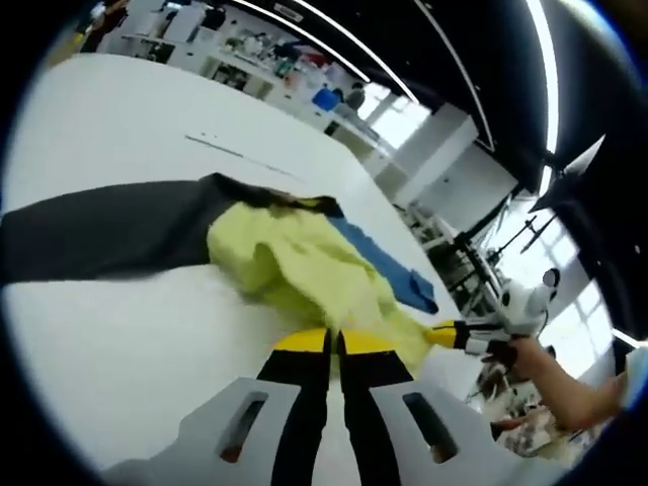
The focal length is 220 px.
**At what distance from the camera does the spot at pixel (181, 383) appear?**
Somewhere near 4.0 inches.

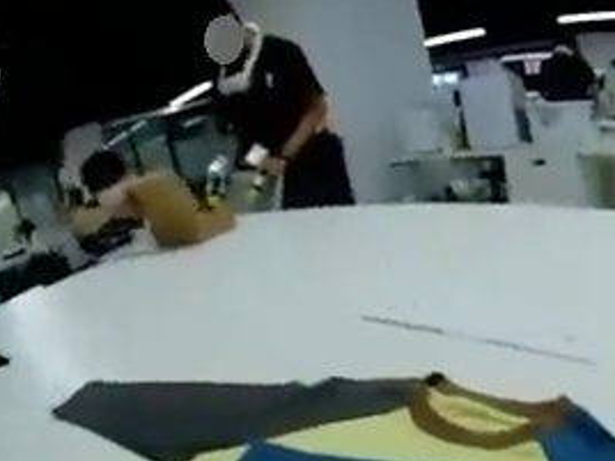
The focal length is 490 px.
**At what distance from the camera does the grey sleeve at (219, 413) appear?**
Somewhere near 17.3 inches.

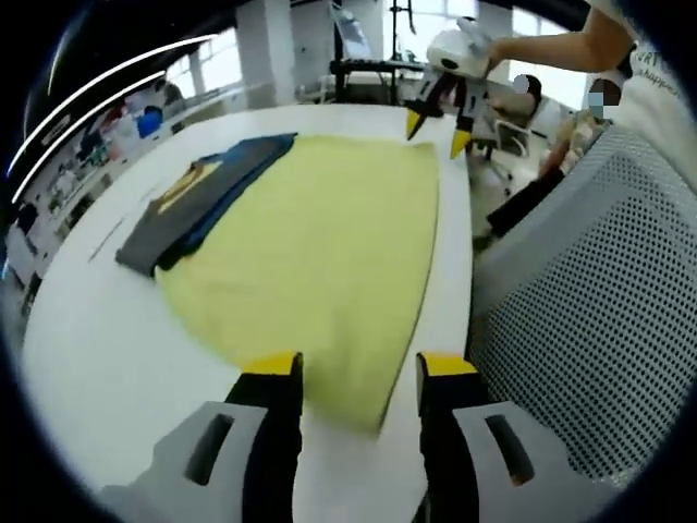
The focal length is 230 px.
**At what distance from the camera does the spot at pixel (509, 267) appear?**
Somewhere near 5.7 inches.

